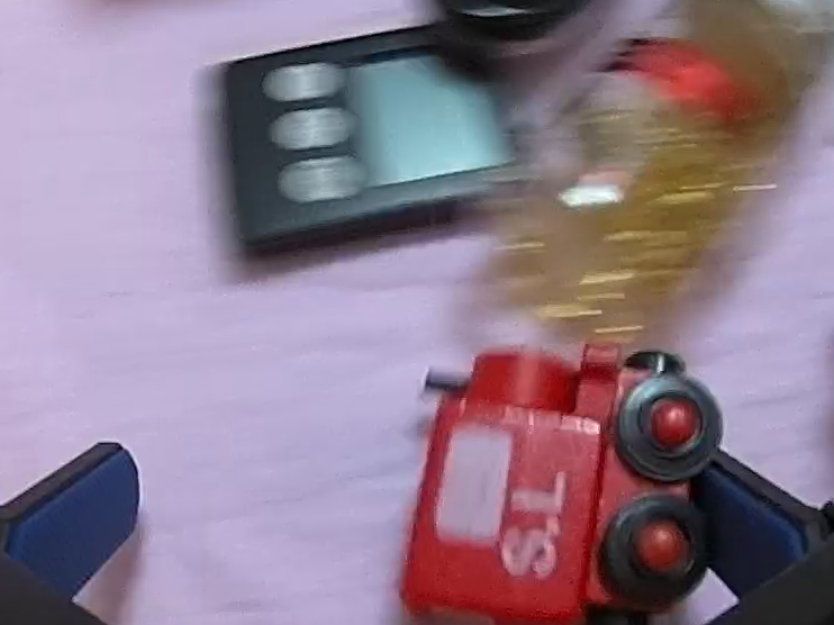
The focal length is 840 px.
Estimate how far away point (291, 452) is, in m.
0.161
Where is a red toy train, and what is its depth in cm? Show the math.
Position in the image: (558, 510)
Opposite edges: (424, 468), (694, 505)
Size in pixels = √((694 - 424)² + (505 - 468)²) = 273 px
Real size ≈ 4.5 cm
Depth = focal length × real size / size in pixels = 840 × 4.5 / 273 = 13.8 cm
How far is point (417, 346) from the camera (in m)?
0.170
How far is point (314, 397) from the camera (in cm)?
16.6
